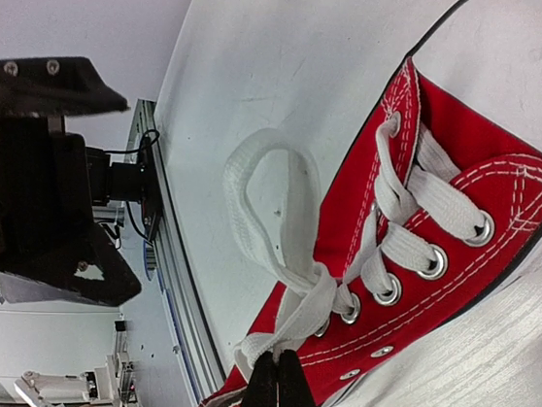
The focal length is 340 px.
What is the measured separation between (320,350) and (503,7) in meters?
0.12

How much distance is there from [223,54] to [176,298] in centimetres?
29.3

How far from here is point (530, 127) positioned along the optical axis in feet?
0.21

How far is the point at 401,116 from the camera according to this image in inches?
4.13

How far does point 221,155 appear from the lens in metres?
0.32

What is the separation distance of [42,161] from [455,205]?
179 millimetres

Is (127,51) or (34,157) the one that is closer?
(34,157)

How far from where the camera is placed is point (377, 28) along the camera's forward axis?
6.36 inches

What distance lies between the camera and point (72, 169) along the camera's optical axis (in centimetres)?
15.4

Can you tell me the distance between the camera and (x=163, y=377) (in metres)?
0.45

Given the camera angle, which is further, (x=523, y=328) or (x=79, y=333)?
(x=79, y=333)

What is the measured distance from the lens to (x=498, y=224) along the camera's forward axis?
0.07 meters

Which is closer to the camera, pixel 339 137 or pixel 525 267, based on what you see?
pixel 525 267

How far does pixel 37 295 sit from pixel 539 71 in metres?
0.19

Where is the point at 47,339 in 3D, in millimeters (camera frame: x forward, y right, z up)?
(1465, -1236, -757)

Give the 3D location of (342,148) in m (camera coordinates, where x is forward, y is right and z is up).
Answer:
(0.185, 0.040, 0.031)

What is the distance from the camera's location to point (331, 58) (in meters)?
0.19

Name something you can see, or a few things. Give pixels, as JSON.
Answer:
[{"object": "lace", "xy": [296, 324]}]
